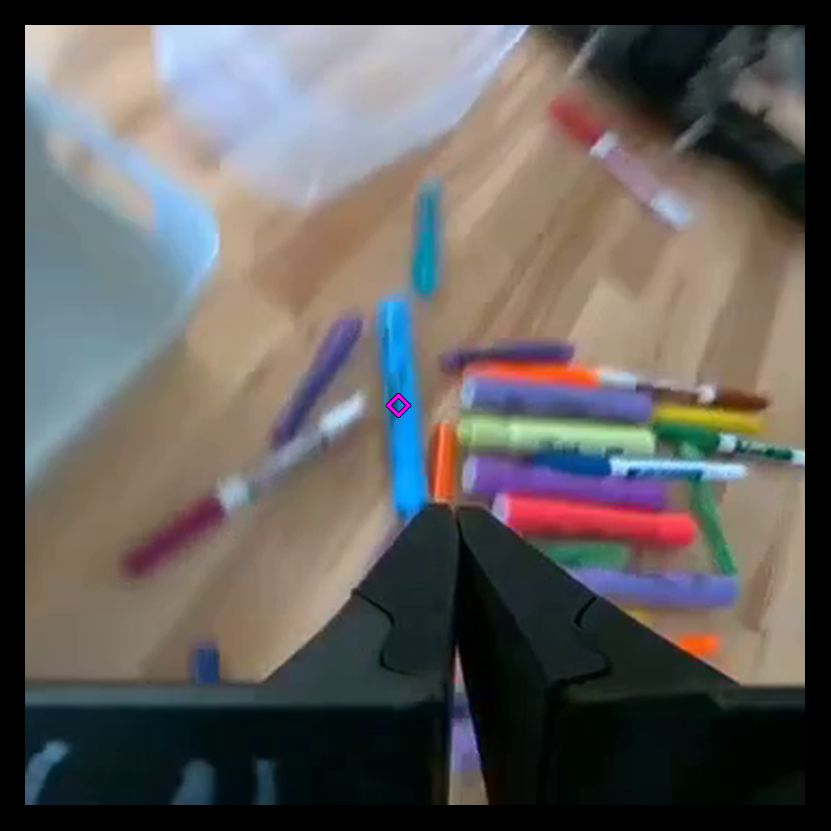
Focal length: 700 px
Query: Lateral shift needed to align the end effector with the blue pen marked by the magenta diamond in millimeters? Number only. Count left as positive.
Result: 11
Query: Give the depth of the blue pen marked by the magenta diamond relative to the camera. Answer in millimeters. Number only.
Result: 354
